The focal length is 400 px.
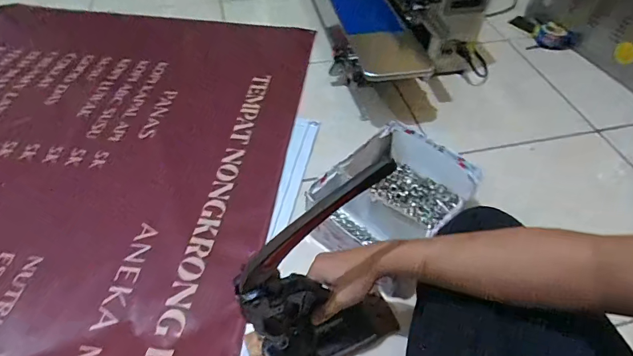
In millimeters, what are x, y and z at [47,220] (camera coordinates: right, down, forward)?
(-508, 80, 761)

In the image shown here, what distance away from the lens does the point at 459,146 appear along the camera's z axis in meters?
0.92

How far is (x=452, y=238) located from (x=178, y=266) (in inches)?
18.11

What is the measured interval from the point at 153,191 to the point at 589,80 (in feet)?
3.65

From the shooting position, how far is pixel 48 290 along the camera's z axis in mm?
667

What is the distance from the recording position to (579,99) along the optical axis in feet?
3.35

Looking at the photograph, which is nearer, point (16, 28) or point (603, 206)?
point (603, 206)

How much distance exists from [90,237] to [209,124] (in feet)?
1.15

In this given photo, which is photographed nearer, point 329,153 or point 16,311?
point 16,311

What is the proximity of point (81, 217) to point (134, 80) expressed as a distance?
0.43m

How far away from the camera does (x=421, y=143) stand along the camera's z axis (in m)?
0.79

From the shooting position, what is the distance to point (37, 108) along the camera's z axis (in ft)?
3.17

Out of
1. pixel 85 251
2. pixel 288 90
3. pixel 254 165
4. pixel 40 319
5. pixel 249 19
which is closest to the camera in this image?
pixel 40 319

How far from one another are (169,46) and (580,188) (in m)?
1.16

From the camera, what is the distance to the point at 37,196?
80.3cm

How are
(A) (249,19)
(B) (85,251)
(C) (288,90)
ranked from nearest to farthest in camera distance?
(B) (85,251), (C) (288,90), (A) (249,19)

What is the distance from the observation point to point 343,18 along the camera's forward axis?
1.15 metres

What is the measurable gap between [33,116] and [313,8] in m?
0.83

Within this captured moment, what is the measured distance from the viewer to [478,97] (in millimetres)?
1038

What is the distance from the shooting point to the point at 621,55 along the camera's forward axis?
3.289ft

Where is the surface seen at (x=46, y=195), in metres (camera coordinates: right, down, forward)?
(-0.538, 0.036, 0.802)

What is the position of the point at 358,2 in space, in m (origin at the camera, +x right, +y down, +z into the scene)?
(0.115, -0.476, 1.094)

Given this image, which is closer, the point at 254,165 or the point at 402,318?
the point at 402,318
